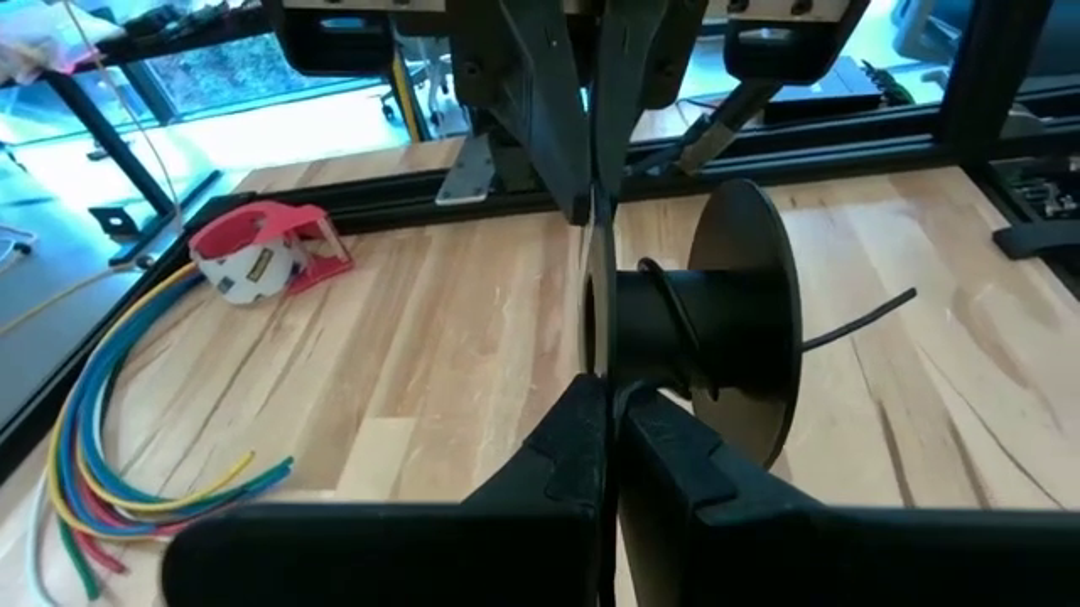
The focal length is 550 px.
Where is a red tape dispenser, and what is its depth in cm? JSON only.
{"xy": [253, 258], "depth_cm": 47.6}
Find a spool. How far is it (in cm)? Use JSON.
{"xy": [692, 329], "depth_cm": 12.4}
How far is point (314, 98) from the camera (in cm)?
346.3
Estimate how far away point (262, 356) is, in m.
0.445
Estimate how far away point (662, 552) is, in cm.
6.7
